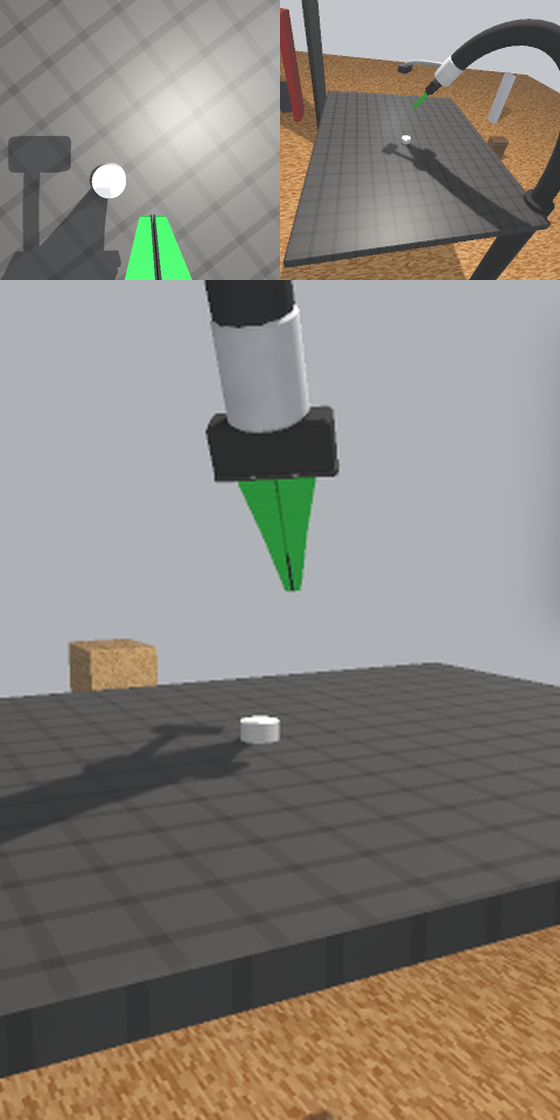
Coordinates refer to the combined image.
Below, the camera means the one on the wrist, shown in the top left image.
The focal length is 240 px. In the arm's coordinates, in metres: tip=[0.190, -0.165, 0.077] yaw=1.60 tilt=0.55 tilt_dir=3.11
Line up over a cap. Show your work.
Cap: pixel (109, 180)
Where the gripper would land: (137, 175)
Error right in the image ≈ -0.031 m
Error up in the image ≈ -0.002 m
Image right, in the arm's axes = (cos(yaw), sin(yaw)) = (cos(1.60), sin(1.60)) = (-0.029, 1.000)
Image up, in the arm's axes = (-sin(yaw), cos(yaw)) = (-1.000, -0.029)
Move = error right * image right + error up * image up = -0.031 * (-0.029, 1.000) + (-0.002) * (-1.000, -0.029) = (0.003, -0.031) m
Target = tip + move = (0.190, -0.165) + (0.003, -0.031) = (0.193, -0.196) m
Length of the move = sqrt(0.003^2 + (-0.031)^2) = 0.031 m
Lined up before the move (within 0.02 m)? 0.031 >= 0.02, so no
